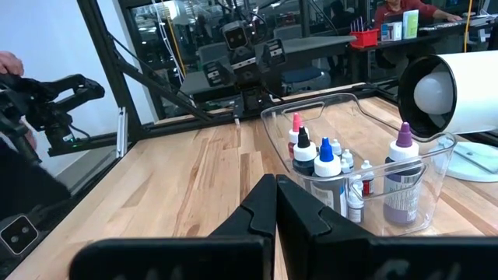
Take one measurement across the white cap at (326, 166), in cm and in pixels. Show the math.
Physical size ≈ 2.6 cm
Endpoints: (314, 166), (340, 166)
Size in pixels = 340 − 314 = 26 px
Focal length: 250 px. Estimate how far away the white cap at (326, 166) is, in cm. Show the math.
Distance from the camera = focal length × physical size ÷ size in pixels = 250 × 2.6 ÷ 26 = 25.0 cm
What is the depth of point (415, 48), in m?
2.680
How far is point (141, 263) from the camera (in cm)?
3.6
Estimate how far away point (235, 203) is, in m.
0.394
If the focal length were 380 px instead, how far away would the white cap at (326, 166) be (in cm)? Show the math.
Distance from the camera = focal length × physical size ÷ size in pixels = 380 × 2.6 ÷ 26 = 38.0 cm
